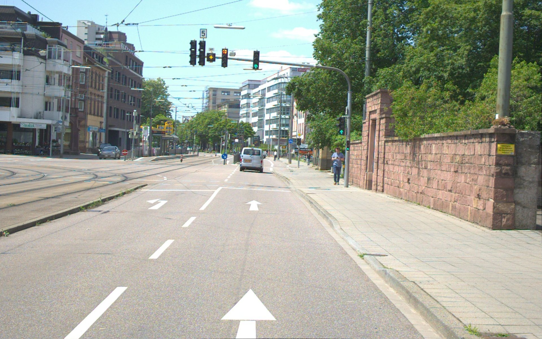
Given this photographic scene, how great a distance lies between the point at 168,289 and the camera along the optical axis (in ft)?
35.0

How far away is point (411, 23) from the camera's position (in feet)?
173

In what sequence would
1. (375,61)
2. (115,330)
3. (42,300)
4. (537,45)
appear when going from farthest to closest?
(375,61) → (537,45) → (42,300) → (115,330)

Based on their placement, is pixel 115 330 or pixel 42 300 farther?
pixel 42 300

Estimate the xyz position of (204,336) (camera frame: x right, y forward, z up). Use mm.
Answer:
(-533, 7926, -1387)

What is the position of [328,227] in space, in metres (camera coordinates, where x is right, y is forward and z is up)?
(1.20, 19.69, -1.25)

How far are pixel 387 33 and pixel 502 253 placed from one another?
3868 centimetres

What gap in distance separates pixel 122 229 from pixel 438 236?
19.8ft

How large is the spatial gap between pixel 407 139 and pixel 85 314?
2334 cm

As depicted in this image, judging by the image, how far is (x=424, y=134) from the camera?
89.4 feet

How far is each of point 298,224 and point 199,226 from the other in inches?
84.9

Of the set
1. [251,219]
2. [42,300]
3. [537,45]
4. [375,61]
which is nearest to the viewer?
[42,300]

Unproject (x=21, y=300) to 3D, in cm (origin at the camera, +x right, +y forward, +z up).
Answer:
(-251, 977, -134)

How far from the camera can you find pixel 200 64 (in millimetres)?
42662

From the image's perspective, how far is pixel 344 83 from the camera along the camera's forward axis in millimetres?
51913

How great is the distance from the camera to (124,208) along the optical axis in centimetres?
2568

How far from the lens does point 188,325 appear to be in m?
8.54

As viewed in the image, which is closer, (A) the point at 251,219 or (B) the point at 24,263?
(B) the point at 24,263

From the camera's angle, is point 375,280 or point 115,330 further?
point 375,280

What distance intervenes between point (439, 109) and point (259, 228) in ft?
32.4

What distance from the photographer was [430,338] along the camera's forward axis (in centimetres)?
799

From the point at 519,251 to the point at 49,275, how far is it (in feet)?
24.1

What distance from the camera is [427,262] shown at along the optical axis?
13.3 meters
